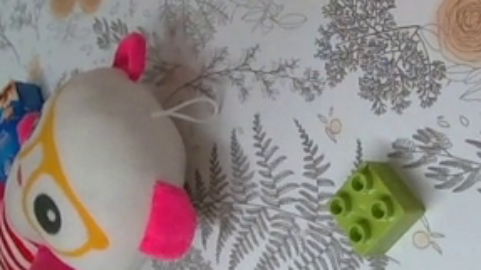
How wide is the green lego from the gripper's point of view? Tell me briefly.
Just about 37 mm.
